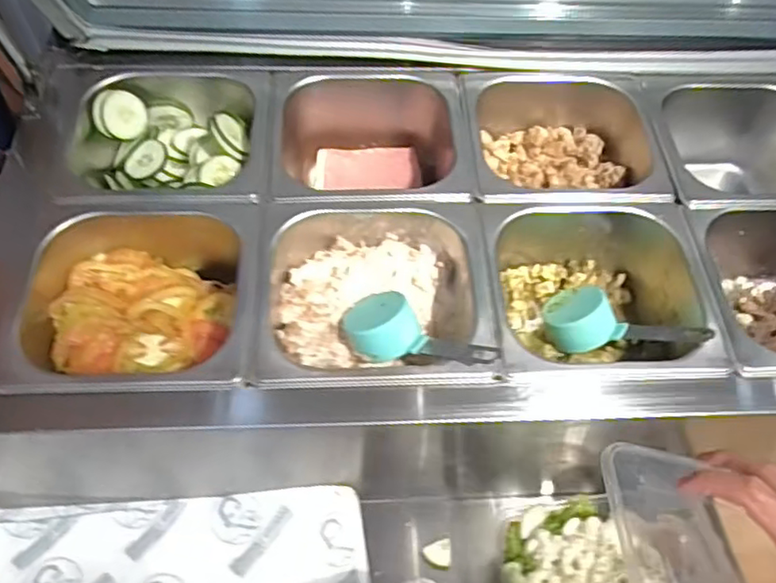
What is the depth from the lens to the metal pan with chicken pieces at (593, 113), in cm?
60.6
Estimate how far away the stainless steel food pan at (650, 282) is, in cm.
52.3
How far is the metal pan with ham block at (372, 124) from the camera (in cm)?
59.5
